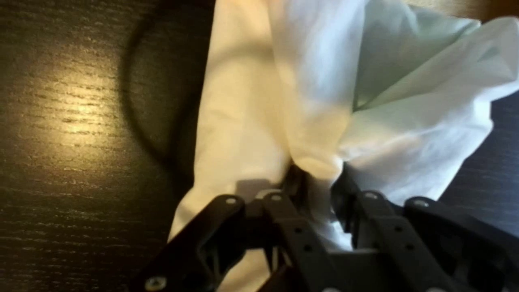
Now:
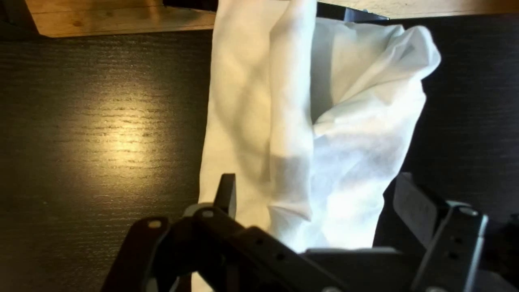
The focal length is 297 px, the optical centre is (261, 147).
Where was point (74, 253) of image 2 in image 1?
out of view
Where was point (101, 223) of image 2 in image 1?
out of view
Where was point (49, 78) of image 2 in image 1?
out of view
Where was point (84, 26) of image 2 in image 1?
out of view
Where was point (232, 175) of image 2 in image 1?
on the gripper
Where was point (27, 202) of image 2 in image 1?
out of view
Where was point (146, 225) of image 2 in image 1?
on the gripper
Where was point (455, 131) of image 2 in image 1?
[486, 175]
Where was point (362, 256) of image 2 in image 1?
on the gripper
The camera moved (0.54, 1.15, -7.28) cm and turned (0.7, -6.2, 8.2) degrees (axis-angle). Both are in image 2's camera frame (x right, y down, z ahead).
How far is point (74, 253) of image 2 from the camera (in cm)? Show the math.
Same point in image 1: out of view, so can't triangulate
Depth by eye ≈ 26.6 cm
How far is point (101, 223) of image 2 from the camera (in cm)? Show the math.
Same point in image 1: out of view, so can't triangulate
Depth by eye ≈ 26.1 cm
